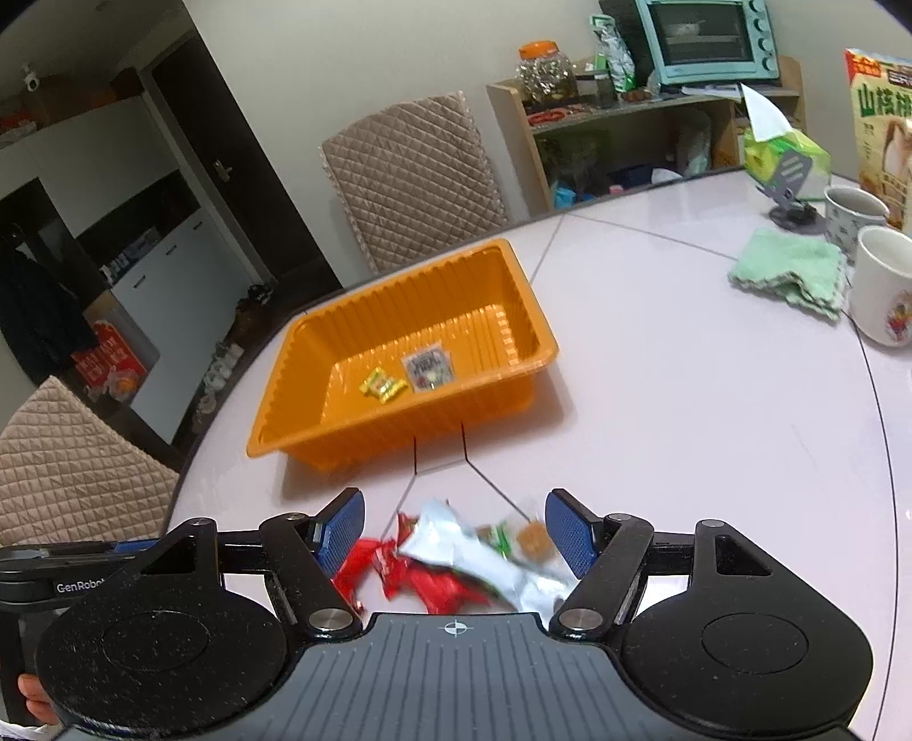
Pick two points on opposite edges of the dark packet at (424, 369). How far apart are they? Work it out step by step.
Physical size ≈ 4.4 cm
Opposite edges: (407, 376), (450, 360)
Size in the image = √((450 − 407)² + (376 − 360)²) = 46 px
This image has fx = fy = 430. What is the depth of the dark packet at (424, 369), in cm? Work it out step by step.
Depth = focal length × physical size ÷ size in the image = 430 × 4.4 ÷ 46 = 41.1 cm
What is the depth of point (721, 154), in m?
0.91
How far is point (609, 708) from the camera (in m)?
0.04
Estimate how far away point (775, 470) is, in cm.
23.3
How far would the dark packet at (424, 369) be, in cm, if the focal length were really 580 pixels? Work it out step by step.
Depth = focal length × physical size ÷ size in the image = 580 × 4.4 ÷ 46 = 55.5 cm
